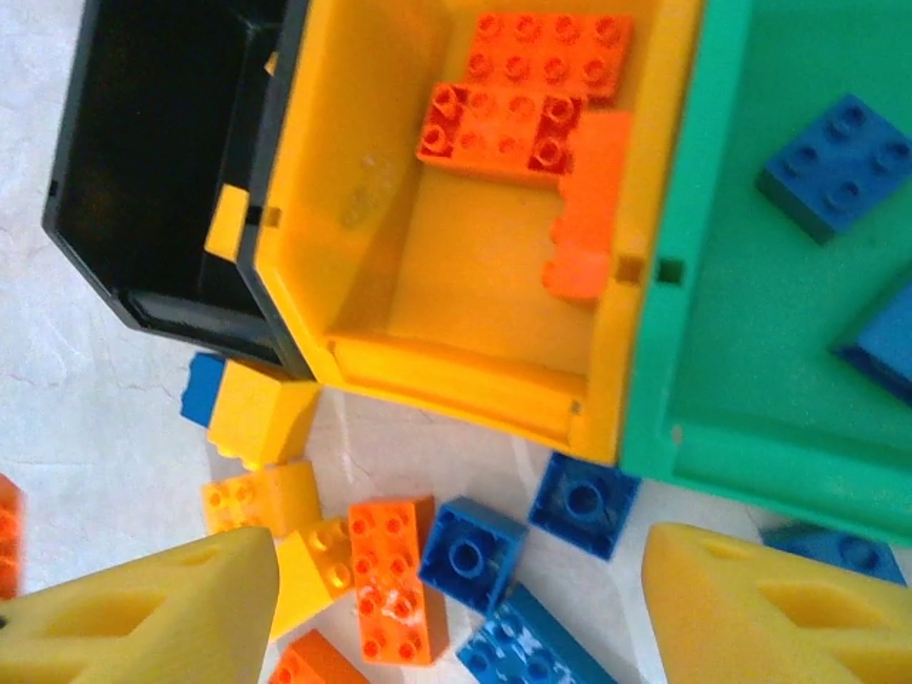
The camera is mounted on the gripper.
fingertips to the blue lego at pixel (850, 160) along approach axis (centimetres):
10.9
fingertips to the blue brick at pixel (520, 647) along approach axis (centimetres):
6.5
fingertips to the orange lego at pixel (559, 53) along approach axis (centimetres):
17.7
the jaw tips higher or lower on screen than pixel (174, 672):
higher
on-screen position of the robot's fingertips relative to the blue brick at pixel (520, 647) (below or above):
above
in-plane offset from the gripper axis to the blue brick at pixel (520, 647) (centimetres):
right: 2.4, then down: 11.5
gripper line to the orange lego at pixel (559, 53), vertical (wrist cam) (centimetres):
up: 7.8
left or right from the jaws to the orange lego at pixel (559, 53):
right
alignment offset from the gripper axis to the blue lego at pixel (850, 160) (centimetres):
right: 12.0, then up: 4.8
